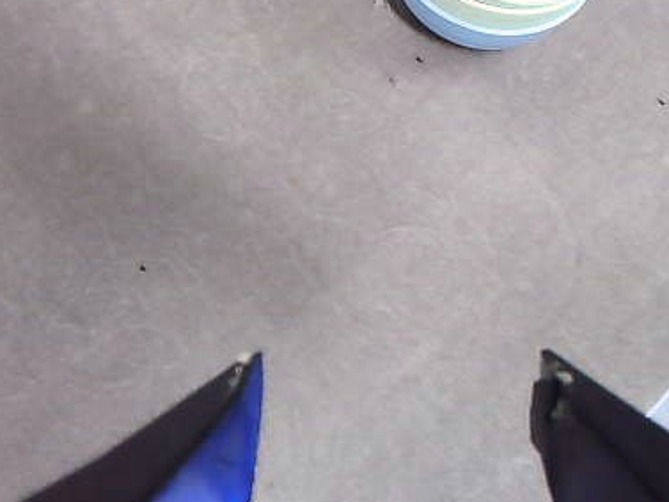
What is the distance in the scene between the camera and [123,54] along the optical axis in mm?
504

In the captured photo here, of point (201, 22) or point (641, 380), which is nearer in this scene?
point (641, 380)

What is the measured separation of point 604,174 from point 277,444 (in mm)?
263

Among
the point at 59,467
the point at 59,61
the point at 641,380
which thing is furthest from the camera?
the point at 59,61

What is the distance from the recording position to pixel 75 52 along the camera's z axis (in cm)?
50.2

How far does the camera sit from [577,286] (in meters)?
0.48

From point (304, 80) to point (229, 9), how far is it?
68mm

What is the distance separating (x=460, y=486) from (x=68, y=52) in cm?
34.5

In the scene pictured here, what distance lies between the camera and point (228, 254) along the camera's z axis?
0.47 meters

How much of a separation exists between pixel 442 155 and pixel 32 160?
24.2 cm

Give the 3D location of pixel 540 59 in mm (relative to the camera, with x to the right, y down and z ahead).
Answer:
(138, -129, 528)

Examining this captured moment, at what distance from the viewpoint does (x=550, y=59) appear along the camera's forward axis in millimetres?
529

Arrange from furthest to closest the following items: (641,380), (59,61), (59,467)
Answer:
1. (59,61)
2. (641,380)
3. (59,467)

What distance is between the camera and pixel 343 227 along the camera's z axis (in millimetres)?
481

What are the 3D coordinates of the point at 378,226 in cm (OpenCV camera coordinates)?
(2.7, -1.5, 48.4)

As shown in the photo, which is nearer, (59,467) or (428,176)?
(59,467)

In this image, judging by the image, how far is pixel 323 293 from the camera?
0.47 m

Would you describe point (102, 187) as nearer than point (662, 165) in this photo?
Yes

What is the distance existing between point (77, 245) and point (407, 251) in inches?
7.38

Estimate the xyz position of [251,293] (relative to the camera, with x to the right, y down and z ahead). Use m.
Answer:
(-0.047, 0.024, 0.465)

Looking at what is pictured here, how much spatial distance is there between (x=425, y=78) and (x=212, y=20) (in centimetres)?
14.1

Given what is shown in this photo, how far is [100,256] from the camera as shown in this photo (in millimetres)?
465

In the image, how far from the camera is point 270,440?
44.3cm
